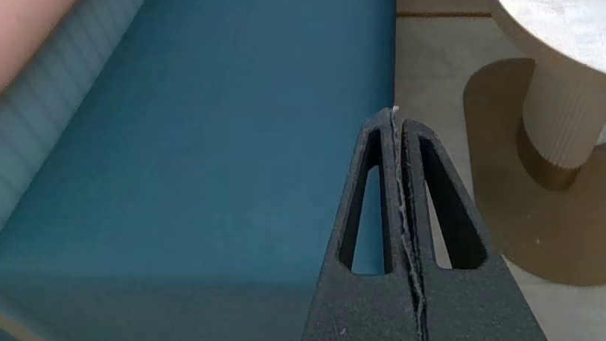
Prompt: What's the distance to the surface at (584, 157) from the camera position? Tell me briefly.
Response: The surface at (584, 157) sits 103.1 cm from the camera.

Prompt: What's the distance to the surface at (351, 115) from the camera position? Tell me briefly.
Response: The surface at (351, 115) sits 69.5 cm from the camera.

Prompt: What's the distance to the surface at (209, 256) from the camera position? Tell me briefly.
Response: The surface at (209, 256) sits 57.2 cm from the camera.

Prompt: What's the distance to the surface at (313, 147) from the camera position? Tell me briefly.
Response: The surface at (313, 147) sits 66.8 cm from the camera.

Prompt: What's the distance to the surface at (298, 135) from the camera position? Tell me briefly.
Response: The surface at (298, 135) sits 68.5 cm from the camera.

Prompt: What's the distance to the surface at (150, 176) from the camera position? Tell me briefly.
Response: The surface at (150, 176) sits 66.0 cm from the camera.

